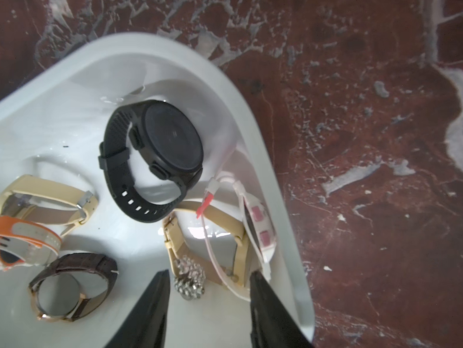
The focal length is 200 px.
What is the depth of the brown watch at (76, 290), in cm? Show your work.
Real size ≈ 5.6 cm
Edges: (60, 257), (88, 313)
Apparent size = √((88 − 60)² + (313 − 257)²) = 63 px
Distance = focal length × real size ÷ apparent size = 200 × 5.6 ÷ 63 = 17.8 cm
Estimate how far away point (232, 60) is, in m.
0.121
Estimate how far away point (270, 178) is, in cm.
7.2
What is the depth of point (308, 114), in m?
0.121
